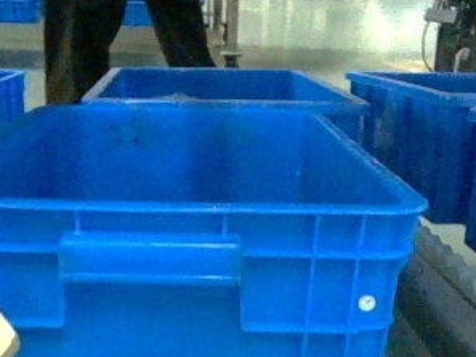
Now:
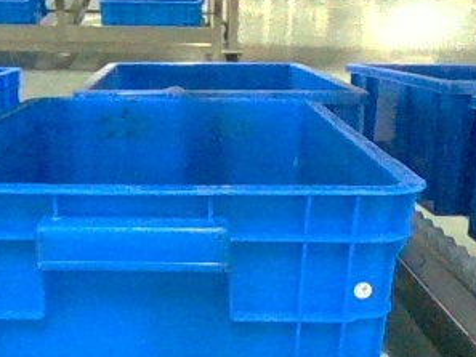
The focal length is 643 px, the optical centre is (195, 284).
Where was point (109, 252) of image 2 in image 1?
[129, 265]
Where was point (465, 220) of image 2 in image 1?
[462, 228]
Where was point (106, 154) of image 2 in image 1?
[113, 160]
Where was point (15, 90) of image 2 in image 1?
[20, 93]
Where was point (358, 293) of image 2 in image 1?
[362, 306]
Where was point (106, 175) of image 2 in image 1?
[112, 181]
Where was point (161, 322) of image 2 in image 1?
[175, 331]
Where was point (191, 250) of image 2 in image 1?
[207, 265]
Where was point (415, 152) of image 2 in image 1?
[413, 162]
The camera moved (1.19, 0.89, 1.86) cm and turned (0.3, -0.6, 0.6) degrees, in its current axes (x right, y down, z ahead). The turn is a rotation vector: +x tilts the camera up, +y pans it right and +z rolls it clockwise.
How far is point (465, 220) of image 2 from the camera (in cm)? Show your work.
Same point in image 1: (462, 228)
Lens distortion: small
Corrected for the turn = (462, 228) rotated by (-0.3, 0.6, -0.6) degrees = (469, 228)
Parallax in y = 228 - 220 = 8 px, too small to triangulate
Depth by eye ~ 79.3 cm
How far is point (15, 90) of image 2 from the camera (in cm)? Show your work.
Same point in image 1: (20, 93)
Lens distortion: small
Corrected for the turn = (20, 93) rotated by (-0.3, 0.6, -0.6) degrees = (26, 99)
Parallax in x = 26 - 15 = 11 px
Pixels from centre = 26 - 195 = -169 px
Depth = (focal length * move right - pixels from centre * move ahead) / parallax = (643 * 1.19 - (-169) * 1.86) / 11 = (765.17 - (-314.34)) / 11 = 1079.51 / 11 = 98.1 cm
